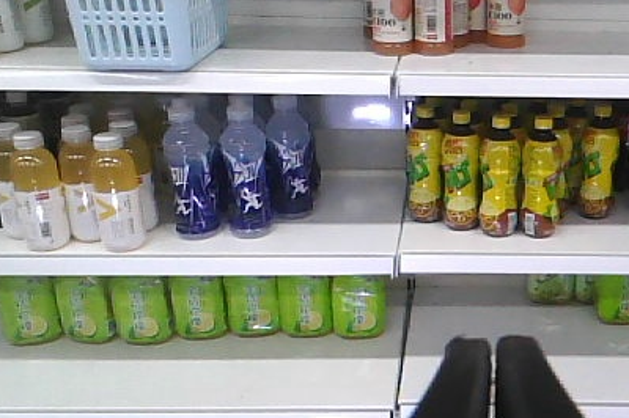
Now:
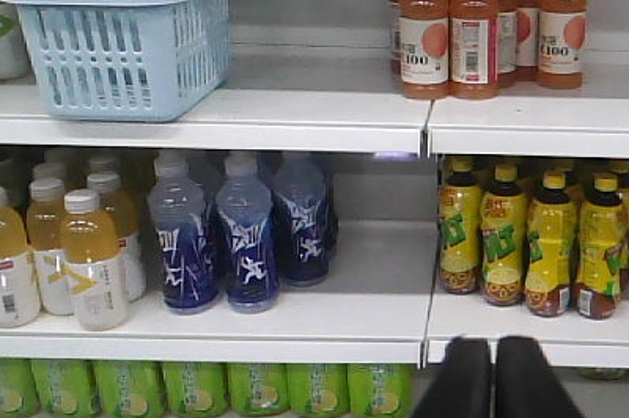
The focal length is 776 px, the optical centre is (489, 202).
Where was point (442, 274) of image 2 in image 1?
[410, 205]
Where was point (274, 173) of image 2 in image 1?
[267, 122]
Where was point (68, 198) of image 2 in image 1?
[96, 138]
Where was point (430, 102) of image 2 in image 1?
[397, 58]
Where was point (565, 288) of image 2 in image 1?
[512, 212]
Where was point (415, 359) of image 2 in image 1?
[389, 270]
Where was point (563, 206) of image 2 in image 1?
[509, 143]
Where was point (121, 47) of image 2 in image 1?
[146, 8]
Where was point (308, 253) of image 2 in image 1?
[297, 190]
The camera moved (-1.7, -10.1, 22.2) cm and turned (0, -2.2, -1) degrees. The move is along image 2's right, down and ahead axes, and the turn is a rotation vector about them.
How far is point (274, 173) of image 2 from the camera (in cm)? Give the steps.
Same point in image 1: (267, 122)
Lens distortion: small
With the camera's turn undone = (267, 122) rotated by (0, 2.2, 1) degrees = (300, 119)
Parallax in y = 119 - 173 = -54 px
Pixels from centre = 119 - 202 = -83 px
Depth = (focal length · move down - pixels from centre · move ahead) / parallax = (776 · (-10.1) - (-83) · 22.2) / (-54) = (-7837.6 - (-1842.6)) / (-54) = -5995 / (-54) = 111.0 cm
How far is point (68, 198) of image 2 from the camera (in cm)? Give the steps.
Same point in image 1: (96, 138)
Lens distortion: small
With the camera's turn undone = (96, 138) rotated by (0, 2.2, 1) degrees = (134, 133)
Parallax in x = 134 - 68 = 66 px
Pixels from centre = 134 - 489 = -355 px
Depth = (focal length · move right - pixels from centre · move ahead) / parallax = (776 · (-1.7) - (-355) · 22.2) / 66 = (-1319.2 - (-7881)) / 66 = 6561.8 / 66 = 99.4 cm
